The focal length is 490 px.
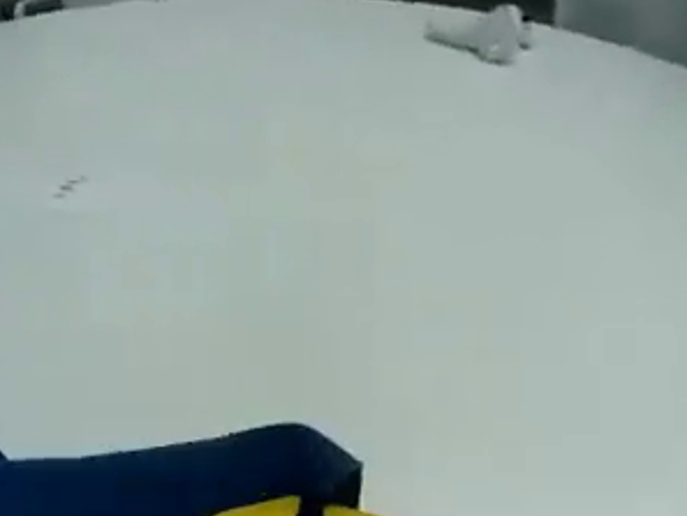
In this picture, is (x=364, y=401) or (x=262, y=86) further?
(x=262, y=86)

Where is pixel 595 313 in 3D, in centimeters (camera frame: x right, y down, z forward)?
(16.1, 3.3, 28.1)

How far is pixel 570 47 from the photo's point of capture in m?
0.673

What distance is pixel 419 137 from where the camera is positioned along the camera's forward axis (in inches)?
16.28

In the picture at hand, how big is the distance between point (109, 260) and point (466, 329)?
0.223 metres

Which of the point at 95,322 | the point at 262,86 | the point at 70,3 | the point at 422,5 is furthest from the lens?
the point at 70,3

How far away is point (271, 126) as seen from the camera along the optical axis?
1.366 ft

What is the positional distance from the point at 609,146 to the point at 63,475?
52.2 cm

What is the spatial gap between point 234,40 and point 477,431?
0.549 metres

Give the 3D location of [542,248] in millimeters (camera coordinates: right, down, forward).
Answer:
(139, -7, 321)

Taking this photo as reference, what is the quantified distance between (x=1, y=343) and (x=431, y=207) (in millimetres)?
299

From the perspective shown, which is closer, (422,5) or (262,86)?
(262,86)

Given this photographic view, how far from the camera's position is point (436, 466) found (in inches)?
8.24

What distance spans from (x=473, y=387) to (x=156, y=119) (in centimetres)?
36.2

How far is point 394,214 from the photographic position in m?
0.335

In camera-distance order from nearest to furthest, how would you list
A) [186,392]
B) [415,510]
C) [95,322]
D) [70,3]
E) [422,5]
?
[415,510] < [186,392] < [95,322] < [422,5] < [70,3]

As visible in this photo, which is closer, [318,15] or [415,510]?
[415,510]

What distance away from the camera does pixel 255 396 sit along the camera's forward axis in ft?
0.754

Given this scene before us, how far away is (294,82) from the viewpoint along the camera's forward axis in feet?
1.592

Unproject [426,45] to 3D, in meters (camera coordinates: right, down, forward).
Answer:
(0.113, -0.278, 0.593)

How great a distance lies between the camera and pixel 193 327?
0.257 metres

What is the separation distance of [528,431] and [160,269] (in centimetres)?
23.0

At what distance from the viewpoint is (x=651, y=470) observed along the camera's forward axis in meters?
0.205
